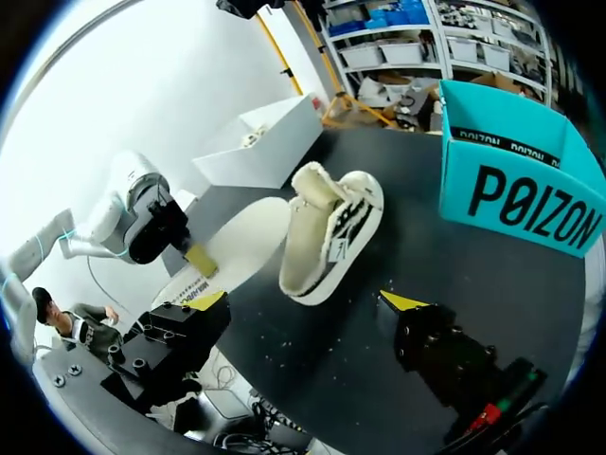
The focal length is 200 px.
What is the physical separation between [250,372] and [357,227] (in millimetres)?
298

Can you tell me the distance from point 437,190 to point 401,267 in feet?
0.58

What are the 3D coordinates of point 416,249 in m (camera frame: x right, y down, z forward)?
(0.176, 0.038, 0.279)

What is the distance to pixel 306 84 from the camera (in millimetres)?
1991

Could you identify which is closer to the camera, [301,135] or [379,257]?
[379,257]

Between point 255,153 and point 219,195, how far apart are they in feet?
0.97

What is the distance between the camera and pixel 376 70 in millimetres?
1777

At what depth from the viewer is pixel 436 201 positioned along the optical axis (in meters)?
0.31

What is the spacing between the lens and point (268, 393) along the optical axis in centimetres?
22.8

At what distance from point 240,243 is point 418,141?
1.542ft

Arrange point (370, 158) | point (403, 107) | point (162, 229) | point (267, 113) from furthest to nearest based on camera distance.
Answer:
1. point (403, 107)
2. point (267, 113)
3. point (370, 158)
4. point (162, 229)

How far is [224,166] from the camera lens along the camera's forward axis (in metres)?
0.56

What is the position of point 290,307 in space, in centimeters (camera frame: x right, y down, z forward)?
(-2.4, 13.5, 31.1)

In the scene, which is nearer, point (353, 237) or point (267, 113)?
point (353, 237)

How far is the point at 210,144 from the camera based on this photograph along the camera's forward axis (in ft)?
2.25

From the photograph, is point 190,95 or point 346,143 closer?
point 346,143

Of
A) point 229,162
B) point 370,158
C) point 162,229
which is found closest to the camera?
point 162,229

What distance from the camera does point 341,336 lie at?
0.25 m

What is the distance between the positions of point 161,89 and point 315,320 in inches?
68.97

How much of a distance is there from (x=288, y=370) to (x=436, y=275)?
0.26 meters

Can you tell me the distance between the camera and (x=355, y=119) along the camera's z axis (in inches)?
78.28

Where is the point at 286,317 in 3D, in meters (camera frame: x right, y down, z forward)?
(-0.030, 0.149, 0.303)

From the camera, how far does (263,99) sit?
1.69 m
